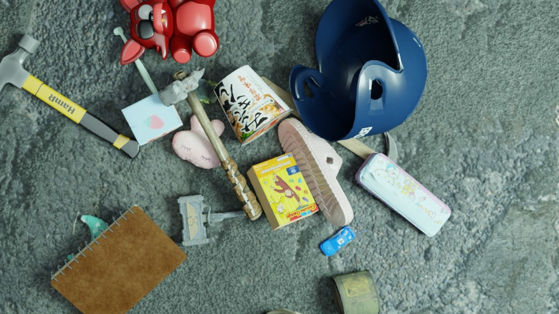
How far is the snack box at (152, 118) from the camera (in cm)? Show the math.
Opposite edges: (130, 129), (175, 106)
Real size: about 9.7 cm
Size in pixels = sqrt((175 - 130)^2 + (129 - 106)^2) = 51 px
Focal length: about 600 px
Distance = focal length * real size / size in pixels = 600 * 9.7 / 51 = 114.1 cm
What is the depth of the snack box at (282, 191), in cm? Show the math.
Opposite edges: (266, 160), (295, 221)
Real size: about 13.3 cm
Size in pixels = sqrt((295 - 266)^2 + (221 - 160)^2) = 68 px
Distance = focal length * real size / size in pixels = 600 * 13.3 / 68 = 117.4 cm
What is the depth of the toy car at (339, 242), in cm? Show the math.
Opposite edges: (322, 252), (353, 230)
Real size: about 7.6 cm
Size in pixels = sqrt((353 - 322)^2 + (252 - 230)^2) = 38 px
Distance = focal length * real size / size in pixels = 600 * 7.6 / 38 = 120.0 cm
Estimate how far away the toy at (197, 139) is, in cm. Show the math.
Opposite edges: (195, 116), (196, 166)
Real size: about 10.0 cm
Size in pixels = sqrt((196 - 195)^2 + (166 - 116)^2) = 50 px
Distance = focal length * real size / size in pixels = 600 * 10.0 / 50 = 120.0 cm
